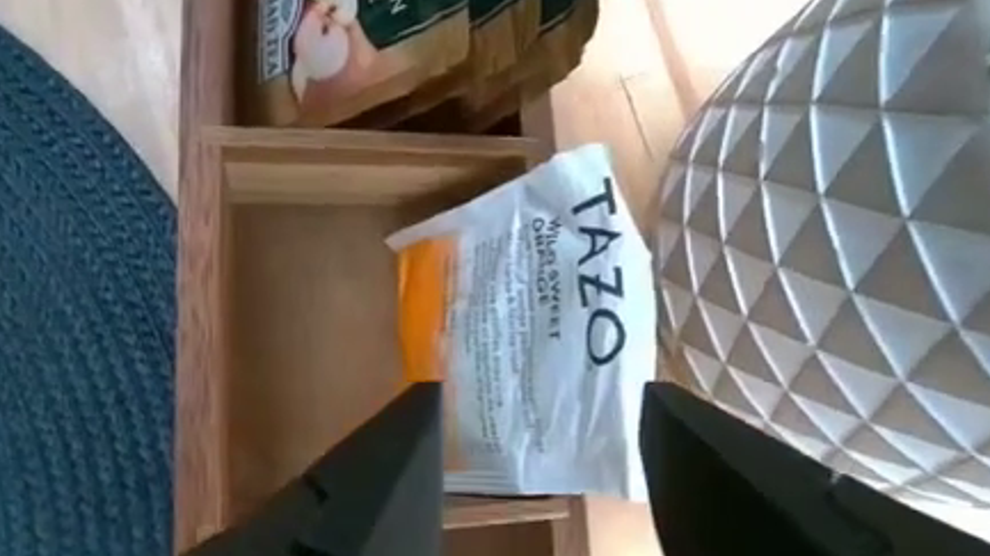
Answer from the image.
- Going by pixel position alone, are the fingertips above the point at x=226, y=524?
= yes
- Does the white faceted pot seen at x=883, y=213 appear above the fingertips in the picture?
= yes
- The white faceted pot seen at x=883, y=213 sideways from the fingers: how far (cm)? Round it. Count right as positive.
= 5
